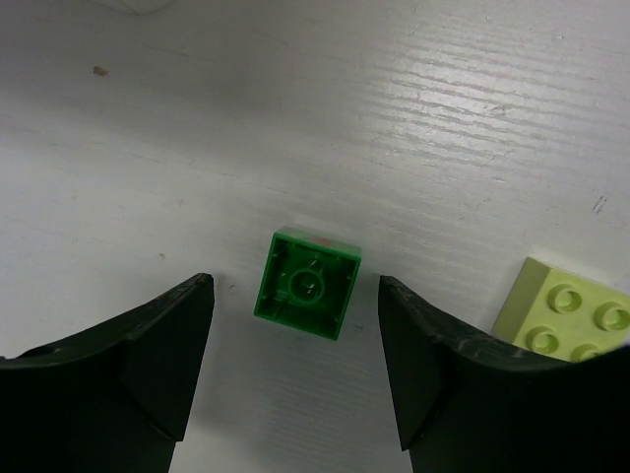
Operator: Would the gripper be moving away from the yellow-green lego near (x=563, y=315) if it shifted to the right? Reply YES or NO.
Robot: NO.
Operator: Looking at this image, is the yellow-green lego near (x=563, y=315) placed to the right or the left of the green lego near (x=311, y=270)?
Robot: Right.
